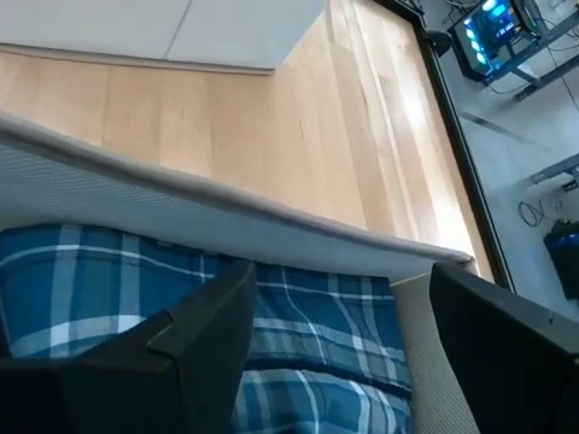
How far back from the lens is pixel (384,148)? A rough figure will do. 55 centimeters.
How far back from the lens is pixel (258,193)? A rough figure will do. 39 centimeters.
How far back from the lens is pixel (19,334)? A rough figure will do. 12 centimeters.
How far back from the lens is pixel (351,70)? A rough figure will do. 58 centimeters.
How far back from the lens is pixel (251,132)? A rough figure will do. 42 centimeters.
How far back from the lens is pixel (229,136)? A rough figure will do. 40 centimeters.
